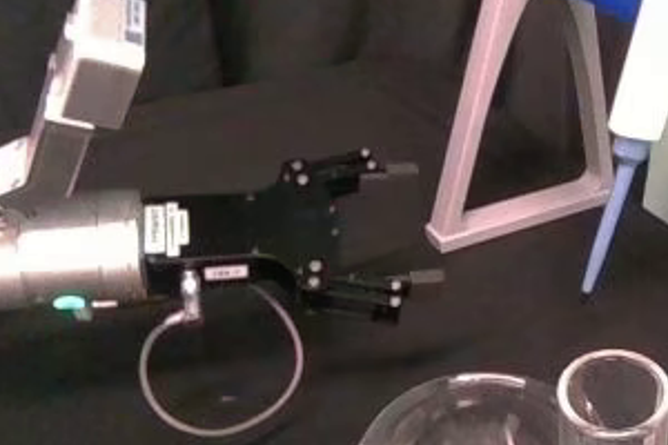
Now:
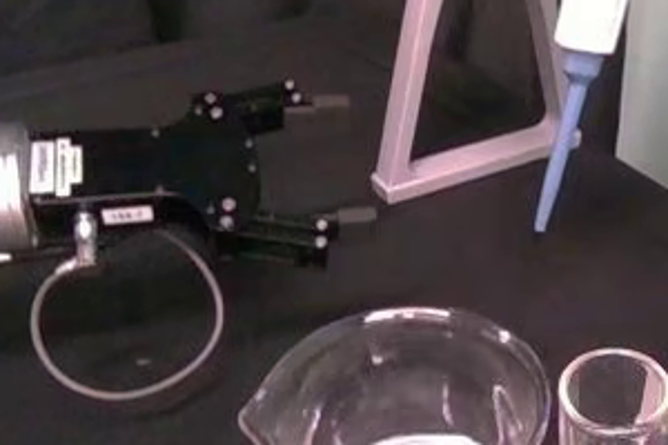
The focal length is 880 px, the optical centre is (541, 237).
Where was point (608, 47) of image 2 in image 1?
[656, 135]
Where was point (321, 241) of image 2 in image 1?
[395, 300]
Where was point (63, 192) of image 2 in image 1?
[173, 252]
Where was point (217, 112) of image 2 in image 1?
[303, 178]
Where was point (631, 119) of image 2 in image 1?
[660, 168]
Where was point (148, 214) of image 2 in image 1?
[243, 272]
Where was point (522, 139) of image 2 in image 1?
[564, 192]
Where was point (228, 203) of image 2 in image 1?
[315, 265]
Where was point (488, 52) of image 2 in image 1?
[527, 97]
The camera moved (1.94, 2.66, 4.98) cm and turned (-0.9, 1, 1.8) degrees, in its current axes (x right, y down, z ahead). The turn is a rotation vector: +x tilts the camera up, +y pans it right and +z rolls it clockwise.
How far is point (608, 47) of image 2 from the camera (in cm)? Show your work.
Same point in image 1: (656, 135)
Lens distortion: small
Corrected for the turn = (656, 135) rotated by (0.9, -1, -1.8) degrees = (637, 118)
Shift in y = 118 - 47 = 71 px
Pixels from centre = 118 - 237 = -119 px
Depth = (focal length * move down - pixels from centre * move ahead) / shift = (880 * 2.66 - (-119) * 4.98) / 71 = (2340.8 - (-592.62)) / 71 = 2933.42 / 71 = 41.3 cm
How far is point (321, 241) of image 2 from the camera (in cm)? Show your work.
Same point in image 1: (395, 300)
Lens distortion: small
Corrected for the turn = (395, 300) rotated by (0.9, -1, -1.8) degrees = (381, 291)
Shift in x = 381 - 321 = 60 px
Pixels from centre = 381 - 541 = -160 px
Depth = (focal length * move right - pixels from centre * move ahead) / shift = (880 * 1.94 - (-160) * 4.98) / 60 = (1707.2 - (-796.8)) / 60 = 2504 / 60 = 41.7 cm
